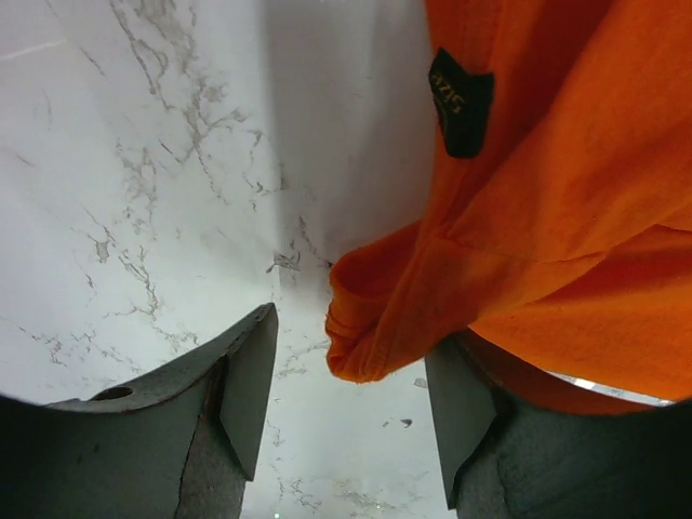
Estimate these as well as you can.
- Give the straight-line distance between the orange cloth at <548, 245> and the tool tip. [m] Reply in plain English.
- From the end effector fingertips to the orange cloth at <548, 245> it is 0.070 m.
